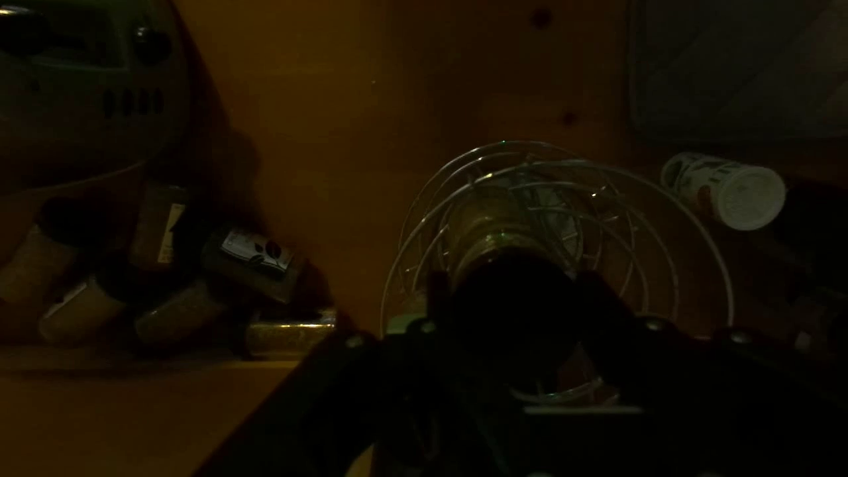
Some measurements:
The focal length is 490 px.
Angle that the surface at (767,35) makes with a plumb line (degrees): 89 degrees
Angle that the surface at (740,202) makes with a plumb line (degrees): 87 degrees
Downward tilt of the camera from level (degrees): 72 degrees
